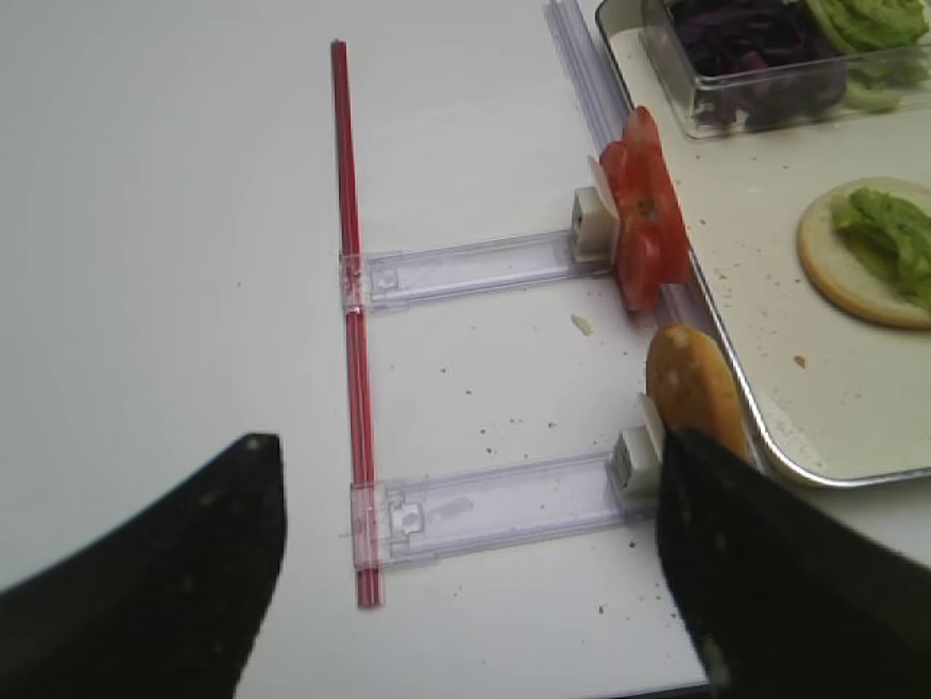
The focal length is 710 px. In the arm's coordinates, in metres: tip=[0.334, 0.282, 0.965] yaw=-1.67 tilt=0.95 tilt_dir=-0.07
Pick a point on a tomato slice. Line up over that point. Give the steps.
Tomato slice: pixel (637, 261)
Spot straight below the gripper: (484, 661)
Offset right in the image ≈ 0.079 m
Offset up in the image ≈ 0.172 m
Image right, in the arm's axes = (cos(yaw), sin(yaw)) = (cos(-1.67), sin(-1.67)) = (-0.099, -0.995)
Image up, in the arm's axes = (-sin(yaw), cos(yaw)) = (0.995, -0.099)
Move = offset right × image right + offset up × image up = 0.079 × (-0.099, -0.995) + 0.172 × (0.995, -0.099) = (0.163, -0.096) m
Target = tip + move = (0.334, 0.282) + (0.163, -0.096) = (0.497, 0.186) m
Length of the move = √(0.163² + (-0.096)²) = 0.189 m
Lined up before moving (within 0.02 m)? 0.189 ≥ 0.02, so no
